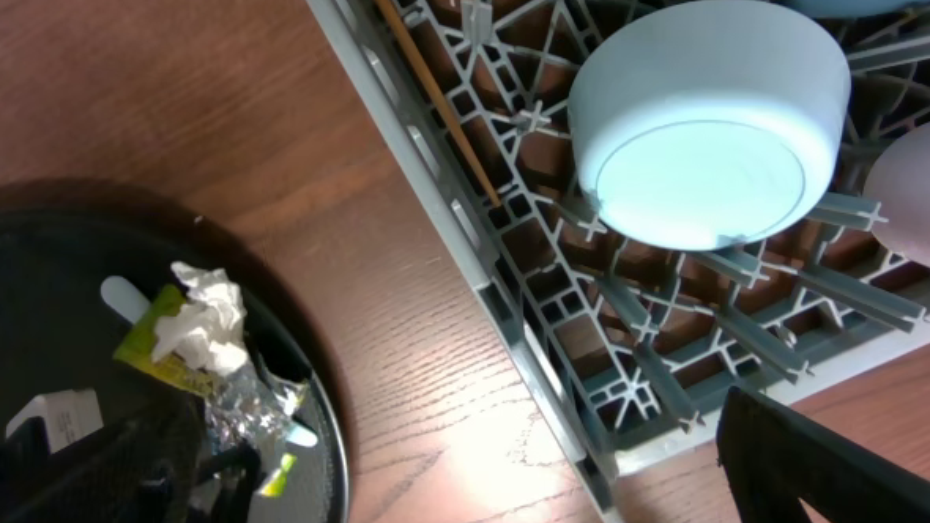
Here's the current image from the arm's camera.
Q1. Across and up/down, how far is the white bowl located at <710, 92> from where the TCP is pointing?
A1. right 9 centimetres, then up 5 centimetres

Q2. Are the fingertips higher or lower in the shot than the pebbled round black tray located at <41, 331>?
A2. lower

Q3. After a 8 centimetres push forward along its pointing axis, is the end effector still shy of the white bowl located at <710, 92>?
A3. yes

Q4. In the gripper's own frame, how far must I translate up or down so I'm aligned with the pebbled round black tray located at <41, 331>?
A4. down 13 centimetres

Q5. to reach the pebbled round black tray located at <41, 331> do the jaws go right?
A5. no

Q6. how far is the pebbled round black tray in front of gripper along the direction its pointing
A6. 22 centimetres

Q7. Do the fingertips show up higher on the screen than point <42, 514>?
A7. yes

